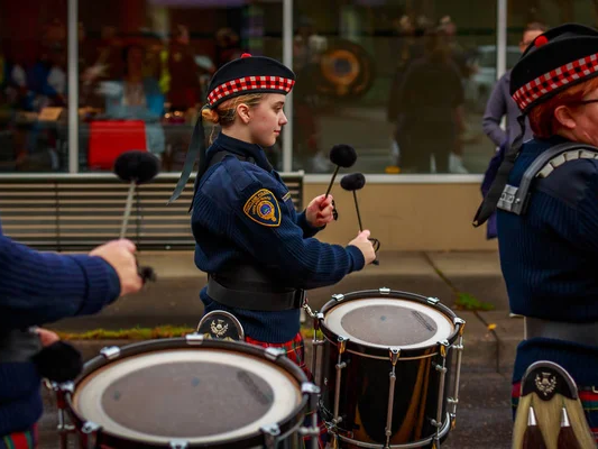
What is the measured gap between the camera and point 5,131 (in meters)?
9.24

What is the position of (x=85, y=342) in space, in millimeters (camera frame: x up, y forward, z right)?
(-806, 6662, -1452)

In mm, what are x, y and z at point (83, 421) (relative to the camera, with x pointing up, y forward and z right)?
(-478, 2375, -523)

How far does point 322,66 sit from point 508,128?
92.3 inches

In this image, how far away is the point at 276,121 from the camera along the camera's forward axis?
12.5 feet

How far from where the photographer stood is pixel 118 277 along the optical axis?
247cm

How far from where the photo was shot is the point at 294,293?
381cm

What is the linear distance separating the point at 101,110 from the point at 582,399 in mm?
7091

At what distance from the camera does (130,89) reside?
30.2 feet

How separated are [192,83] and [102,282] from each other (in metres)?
6.96

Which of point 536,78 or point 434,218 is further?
point 434,218

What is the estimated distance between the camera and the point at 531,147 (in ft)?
10.2

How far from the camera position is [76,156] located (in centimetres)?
924

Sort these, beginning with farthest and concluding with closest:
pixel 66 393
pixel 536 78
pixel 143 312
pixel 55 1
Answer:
pixel 55 1 → pixel 143 312 → pixel 536 78 → pixel 66 393

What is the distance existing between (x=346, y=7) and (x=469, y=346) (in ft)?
12.7

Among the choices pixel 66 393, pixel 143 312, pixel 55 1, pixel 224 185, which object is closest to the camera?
pixel 66 393

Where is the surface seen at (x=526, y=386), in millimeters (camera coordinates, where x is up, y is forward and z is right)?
(-491, 2956, 690)

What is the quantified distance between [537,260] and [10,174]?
716cm

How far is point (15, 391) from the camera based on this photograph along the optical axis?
2.44 m

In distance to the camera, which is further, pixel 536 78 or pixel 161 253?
pixel 161 253

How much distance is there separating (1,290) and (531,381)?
157 centimetres

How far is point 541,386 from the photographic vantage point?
9.54ft

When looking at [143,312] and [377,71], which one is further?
[377,71]
